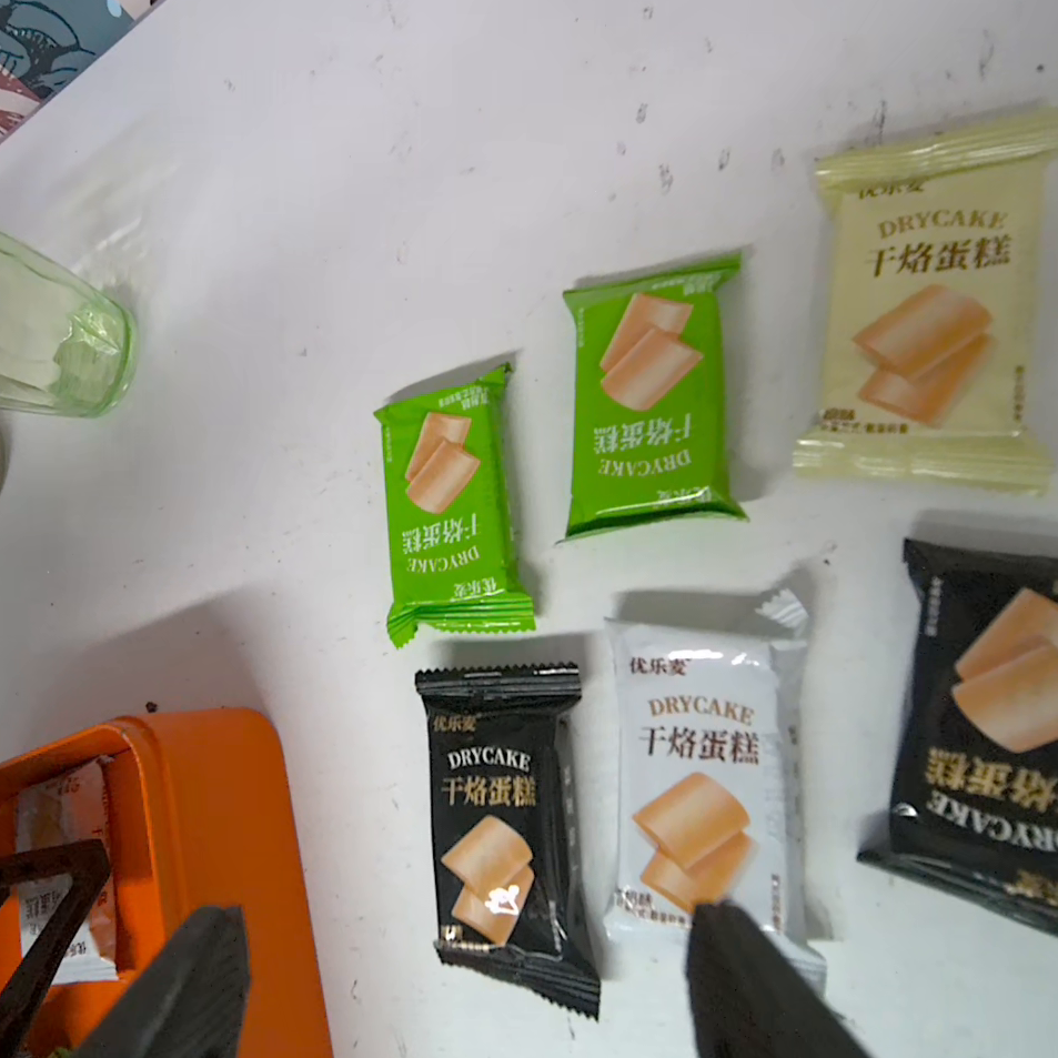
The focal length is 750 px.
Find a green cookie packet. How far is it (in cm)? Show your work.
Pixel: (452, 530)
Opposite edges: (438, 392), (462, 632)
Span in the image = sqrt((462 - 438)^2 + (632 - 392)^2) = 241 px
Real span: about 7.5 cm
Depth = focal length * real span / span in the image = 750 * 7.5 / 241 = 23.3 cm
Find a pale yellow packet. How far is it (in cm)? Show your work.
Pixel: (934, 205)
Opposite edges: (922, 480), (936, 133)
Span in the image = sqrt((936 - 922)^2 + (480 - 133)^2) = 347 px
Real span: about 8.4 cm
Depth = focal length * real span / span in the image = 750 * 8.4 / 347 = 18.2 cm
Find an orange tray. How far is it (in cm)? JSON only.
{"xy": [201, 803], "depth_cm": 24.3}
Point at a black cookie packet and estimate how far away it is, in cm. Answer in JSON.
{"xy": [1015, 812], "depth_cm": 16.3}
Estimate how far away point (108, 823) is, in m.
0.299
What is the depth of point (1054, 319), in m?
0.185
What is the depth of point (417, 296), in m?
0.282
